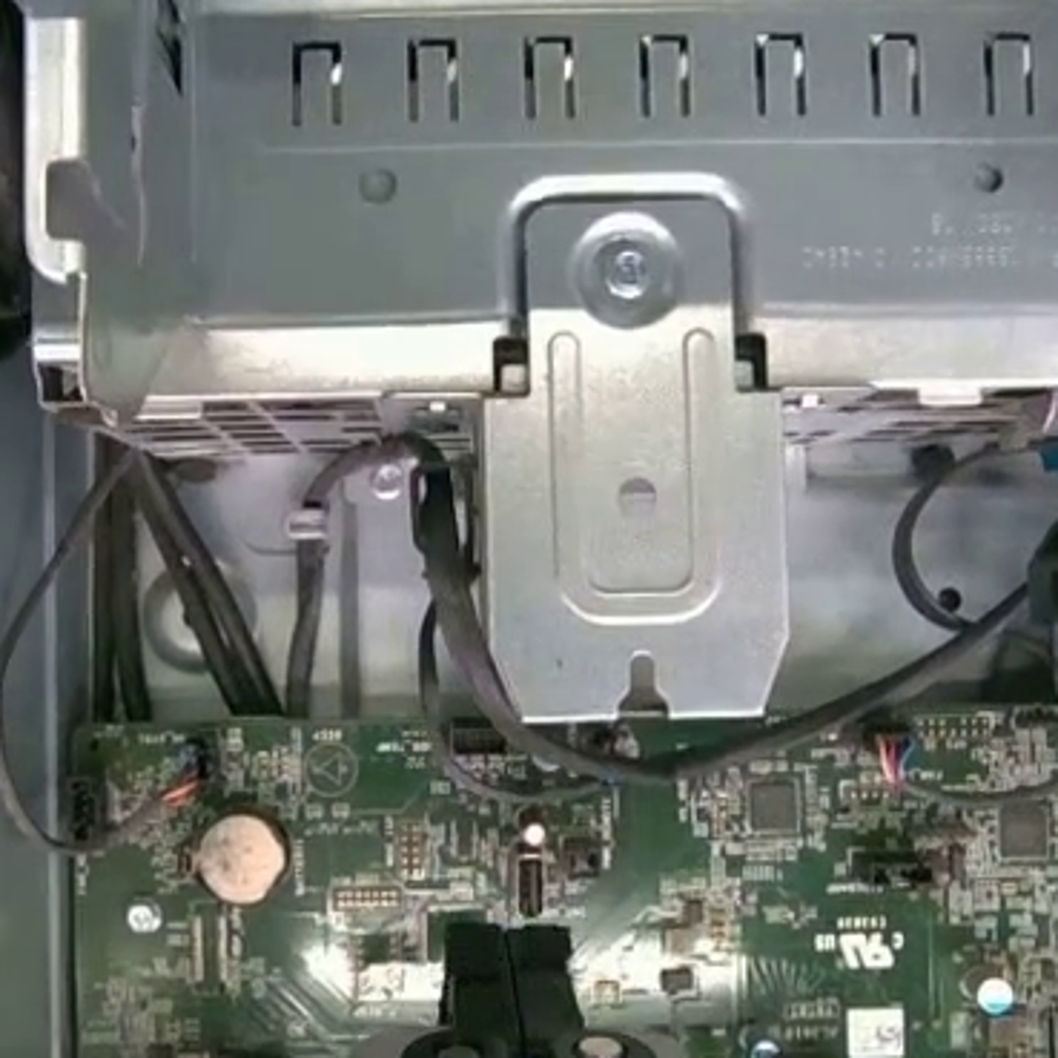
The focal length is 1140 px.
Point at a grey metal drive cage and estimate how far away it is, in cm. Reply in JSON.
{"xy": [623, 176], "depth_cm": 18.4}
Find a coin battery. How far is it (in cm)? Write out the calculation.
Location: (236, 855)
Edge pixels: (209, 891), (274, 826)
Apparent span = sqrt((274 - 209)^2 + (891 - 826)^2) = 92 px
Real span ≈ 2.1 cm
Distance from the camera = focal length * real span / apparent span = 1140 * 2.1 / 92 = 26.0 cm
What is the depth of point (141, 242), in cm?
14.9
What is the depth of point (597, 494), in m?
0.18
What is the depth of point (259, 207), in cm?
18.4
